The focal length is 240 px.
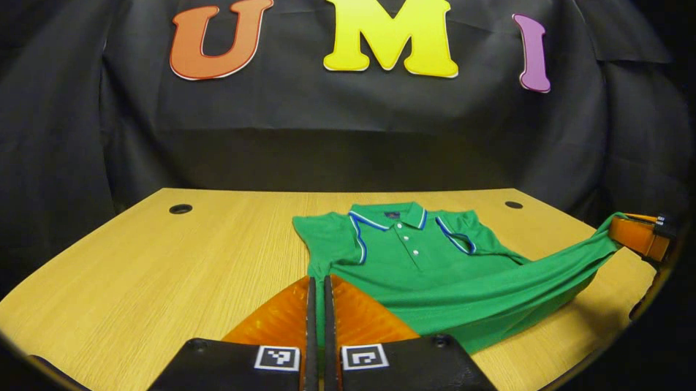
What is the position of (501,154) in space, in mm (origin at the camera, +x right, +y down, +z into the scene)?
(459, -129, 579)

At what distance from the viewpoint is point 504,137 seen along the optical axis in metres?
0.563

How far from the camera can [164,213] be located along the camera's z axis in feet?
1.253

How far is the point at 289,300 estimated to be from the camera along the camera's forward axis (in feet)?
0.353

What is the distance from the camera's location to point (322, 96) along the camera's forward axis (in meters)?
0.497

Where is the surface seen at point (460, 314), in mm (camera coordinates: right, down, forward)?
(126, 147, 203)

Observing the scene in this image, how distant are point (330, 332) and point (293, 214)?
0.374 m

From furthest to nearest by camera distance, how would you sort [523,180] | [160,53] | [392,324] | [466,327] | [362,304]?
[523,180], [160,53], [466,327], [362,304], [392,324]

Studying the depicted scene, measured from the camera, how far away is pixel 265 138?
0.512m

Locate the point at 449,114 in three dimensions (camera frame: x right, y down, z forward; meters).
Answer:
(0.262, -0.228, 0.523)

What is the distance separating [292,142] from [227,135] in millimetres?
166

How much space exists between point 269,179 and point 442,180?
0.446 meters

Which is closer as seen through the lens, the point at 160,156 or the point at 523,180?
the point at 160,156

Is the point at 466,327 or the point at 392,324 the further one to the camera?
the point at 466,327

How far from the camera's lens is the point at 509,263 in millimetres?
281

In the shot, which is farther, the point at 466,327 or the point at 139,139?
the point at 139,139

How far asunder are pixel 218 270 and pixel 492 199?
64.8 centimetres

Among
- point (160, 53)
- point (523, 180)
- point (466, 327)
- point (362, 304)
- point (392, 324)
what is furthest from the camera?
point (523, 180)

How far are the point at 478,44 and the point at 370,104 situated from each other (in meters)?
0.425

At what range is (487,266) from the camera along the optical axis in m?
0.282

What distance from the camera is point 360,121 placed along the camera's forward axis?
51.7 cm

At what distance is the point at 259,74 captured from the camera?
1.529ft

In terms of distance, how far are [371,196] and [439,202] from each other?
16.3 centimetres
